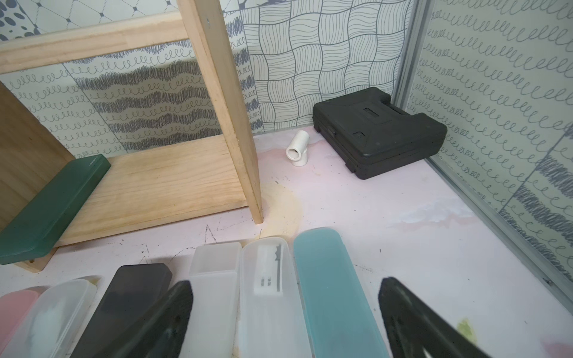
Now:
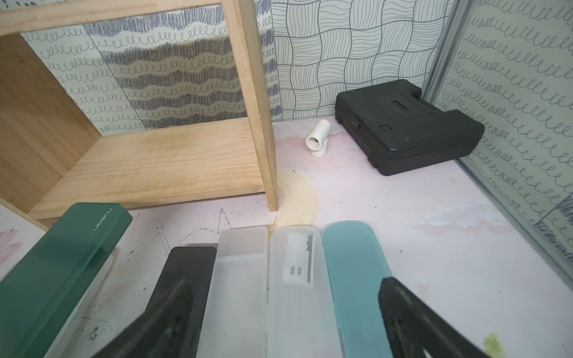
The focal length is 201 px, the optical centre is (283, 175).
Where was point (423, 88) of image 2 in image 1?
[392, 93]
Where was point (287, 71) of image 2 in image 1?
[264, 86]
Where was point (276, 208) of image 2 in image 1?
[261, 221]
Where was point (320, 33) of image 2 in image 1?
[293, 49]
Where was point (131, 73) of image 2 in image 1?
[108, 97]
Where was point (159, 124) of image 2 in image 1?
[140, 146]
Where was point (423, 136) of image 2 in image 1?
[393, 140]
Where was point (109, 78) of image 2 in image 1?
[85, 104]
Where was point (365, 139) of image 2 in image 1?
[341, 146]
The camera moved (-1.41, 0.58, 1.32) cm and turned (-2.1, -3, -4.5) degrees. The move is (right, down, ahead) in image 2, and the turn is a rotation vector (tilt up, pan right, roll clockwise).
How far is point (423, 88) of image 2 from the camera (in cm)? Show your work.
In image 1: (392, 93)
Lens distortion: small, but non-square pixels can throw off triangulation
Estimated depth ≈ 53.9 cm
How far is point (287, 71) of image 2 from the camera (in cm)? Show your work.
In image 1: (264, 86)
Lens distortion: small, but non-square pixels can throw off triangulation
Estimated depth ≈ 50.7 cm
